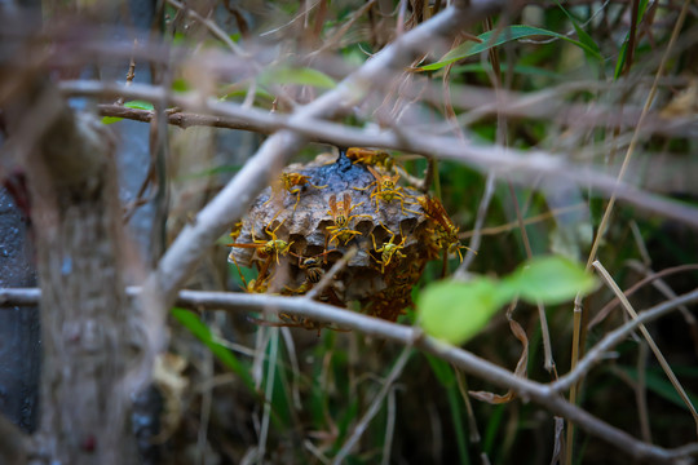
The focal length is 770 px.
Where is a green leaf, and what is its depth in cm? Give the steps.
Position in the image: (500, 40)
Opposite edges: (418, 69), (595, 44)
Size in pixels = sqrt((595 - 418)^2 + (69 - 44)^2) = 179 px
Physical size: about 8.0 cm
Depth = focal length * physical size / size in pixels = 770 * 8.0 / 179 = 34.4 cm
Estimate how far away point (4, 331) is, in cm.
36.9
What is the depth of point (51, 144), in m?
0.233
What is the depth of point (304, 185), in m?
0.360
